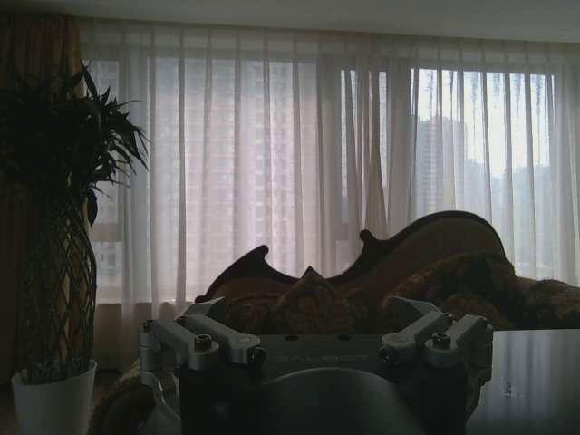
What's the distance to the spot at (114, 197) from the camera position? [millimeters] 2329 mm
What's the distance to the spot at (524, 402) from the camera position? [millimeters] 380 mm
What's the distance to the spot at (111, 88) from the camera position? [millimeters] 2295 mm
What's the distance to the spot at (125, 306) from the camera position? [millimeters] 2317 mm
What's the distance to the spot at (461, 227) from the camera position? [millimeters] 1886 mm
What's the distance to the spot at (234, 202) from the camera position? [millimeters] 2388 mm
